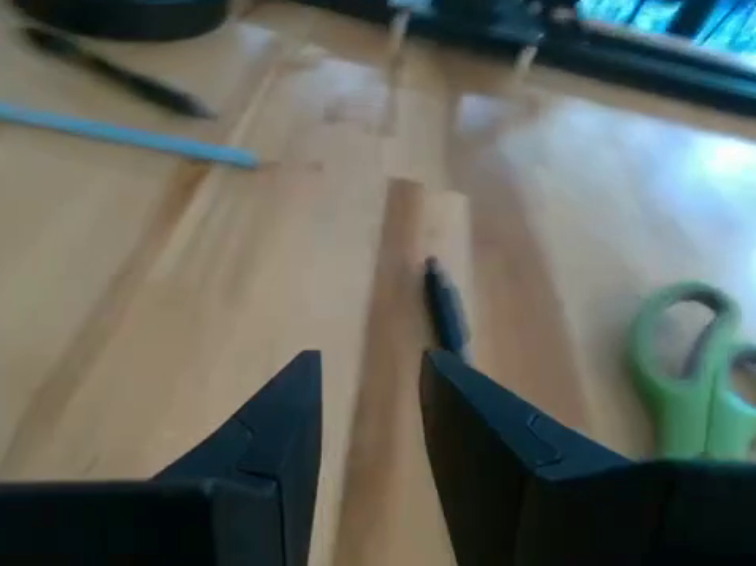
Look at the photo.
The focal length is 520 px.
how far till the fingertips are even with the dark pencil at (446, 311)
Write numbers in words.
Ten centimetres
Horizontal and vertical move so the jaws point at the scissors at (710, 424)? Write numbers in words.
Right: thirteen centimetres, then down: six centimetres
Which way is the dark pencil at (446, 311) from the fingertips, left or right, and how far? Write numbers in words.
Right: four centimetres
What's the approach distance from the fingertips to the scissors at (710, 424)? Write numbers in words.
Six centimetres
